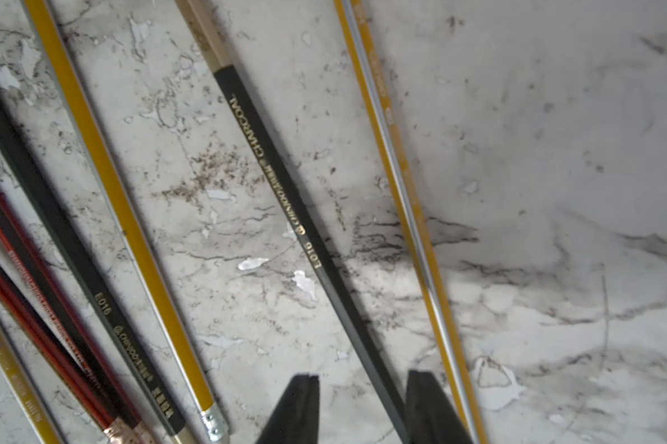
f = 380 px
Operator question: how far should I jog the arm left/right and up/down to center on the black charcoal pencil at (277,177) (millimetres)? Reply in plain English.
25 millimetres left and 36 millimetres up should do it.

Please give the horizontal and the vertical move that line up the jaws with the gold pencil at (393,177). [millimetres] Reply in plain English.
The move is 12 millimetres right and 37 millimetres up.

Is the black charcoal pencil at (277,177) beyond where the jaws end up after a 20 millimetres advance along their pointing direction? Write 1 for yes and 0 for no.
1

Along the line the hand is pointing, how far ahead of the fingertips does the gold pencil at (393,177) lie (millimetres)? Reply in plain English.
That'd be 43 millimetres.

